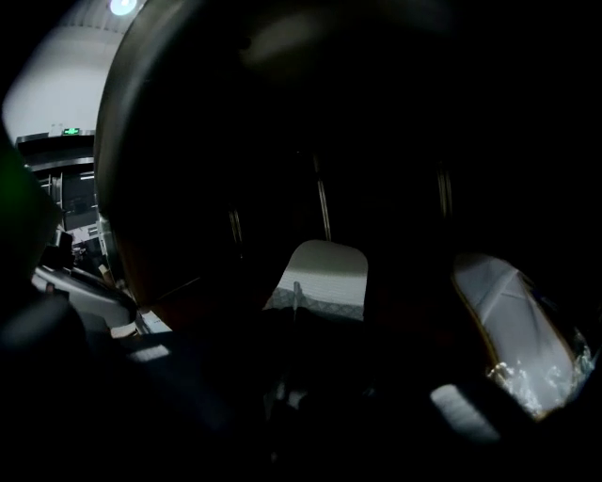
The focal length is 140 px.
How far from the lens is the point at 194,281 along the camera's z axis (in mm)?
346

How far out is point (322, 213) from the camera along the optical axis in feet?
1.38

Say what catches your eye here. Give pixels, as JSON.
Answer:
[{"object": "plastic bag", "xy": [514, 326]}, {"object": "pale slipper", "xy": [319, 272]}]

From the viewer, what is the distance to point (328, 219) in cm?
41.9
